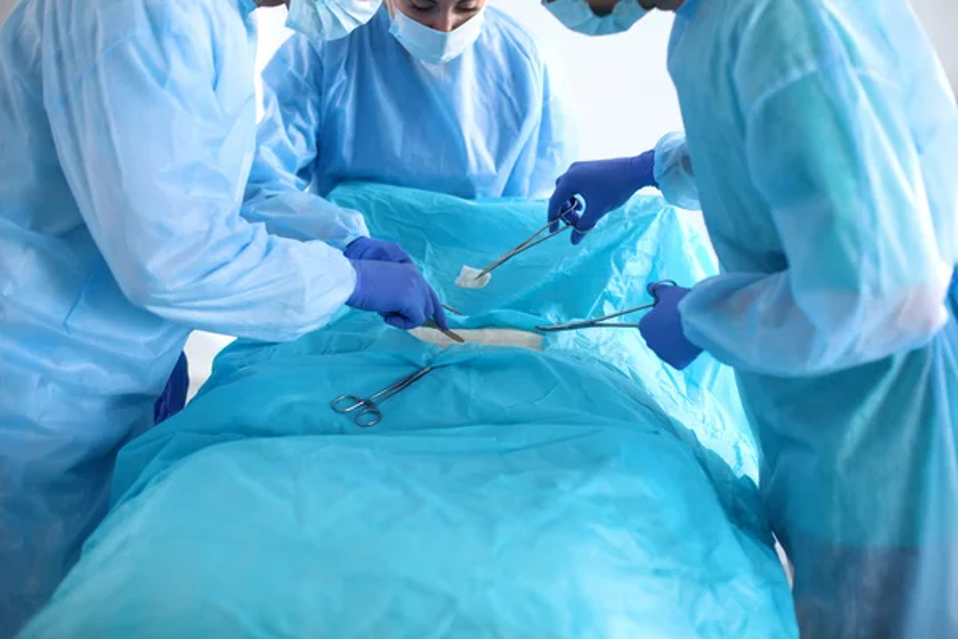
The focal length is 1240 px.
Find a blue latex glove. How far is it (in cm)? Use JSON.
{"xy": [601, 189], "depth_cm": 170.5}
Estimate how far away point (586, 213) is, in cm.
171.6
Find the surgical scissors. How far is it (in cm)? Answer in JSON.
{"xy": [610, 317], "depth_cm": 154.8}
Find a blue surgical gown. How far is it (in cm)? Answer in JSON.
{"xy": [412, 115], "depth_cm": 189.9}
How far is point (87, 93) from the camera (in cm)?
127.2
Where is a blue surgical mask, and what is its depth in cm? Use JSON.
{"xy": [436, 39], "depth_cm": 177.8}
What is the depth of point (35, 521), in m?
1.450
